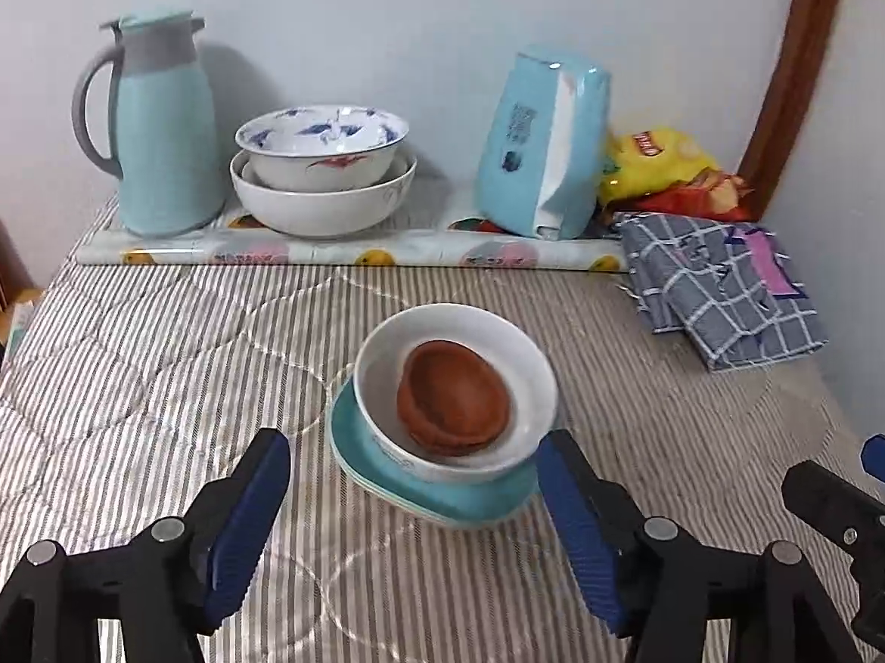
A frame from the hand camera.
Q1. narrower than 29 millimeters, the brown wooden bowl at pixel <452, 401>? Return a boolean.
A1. False

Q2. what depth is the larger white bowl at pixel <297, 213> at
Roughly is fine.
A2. ~408 millimeters

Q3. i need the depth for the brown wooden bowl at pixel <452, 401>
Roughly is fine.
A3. ~285 millimeters

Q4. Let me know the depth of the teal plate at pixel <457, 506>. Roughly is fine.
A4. ~258 millimeters

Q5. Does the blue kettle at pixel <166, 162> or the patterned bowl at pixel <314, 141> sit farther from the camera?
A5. The patterned bowl

